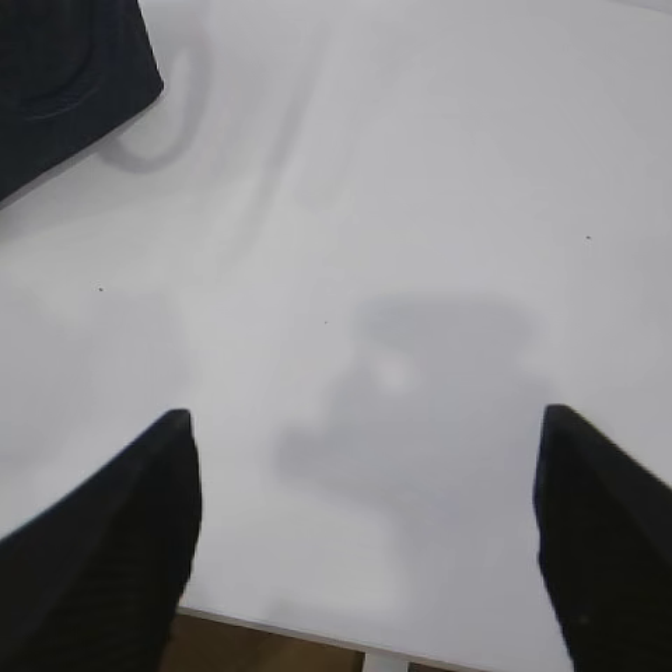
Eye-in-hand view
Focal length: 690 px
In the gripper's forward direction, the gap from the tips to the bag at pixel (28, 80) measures 26.7 centimeters.
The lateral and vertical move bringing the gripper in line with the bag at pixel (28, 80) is 16.3 centimeters left and 3.5 centimeters up.
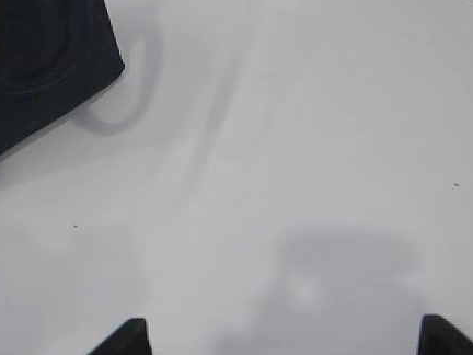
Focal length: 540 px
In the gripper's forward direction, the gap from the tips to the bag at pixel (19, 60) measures 26.5 centimeters.
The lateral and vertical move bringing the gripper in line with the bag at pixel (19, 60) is 16.2 centimeters left and 3.5 centimeters up.
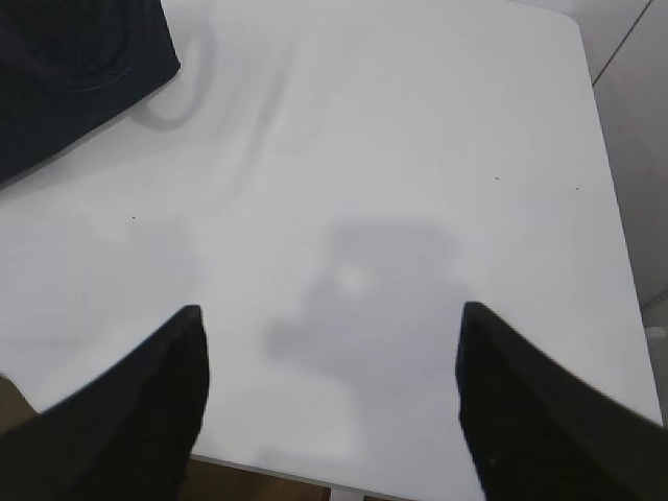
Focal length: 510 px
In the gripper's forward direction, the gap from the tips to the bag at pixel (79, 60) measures 26.6 centimeters.
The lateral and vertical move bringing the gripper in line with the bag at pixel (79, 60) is 16.2 centimeters left and 3.5 centimeters up.
